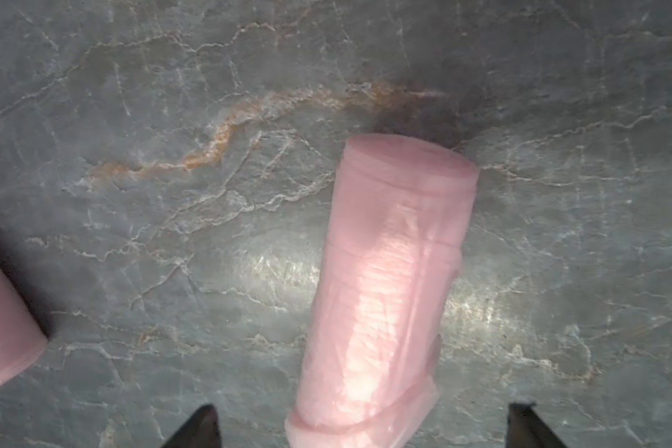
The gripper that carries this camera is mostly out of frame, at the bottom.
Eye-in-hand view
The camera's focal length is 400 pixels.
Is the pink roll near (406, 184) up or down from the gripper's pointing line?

Up

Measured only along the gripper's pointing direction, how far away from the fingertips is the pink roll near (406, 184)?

5.0cm

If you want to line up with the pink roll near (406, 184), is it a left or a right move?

Right

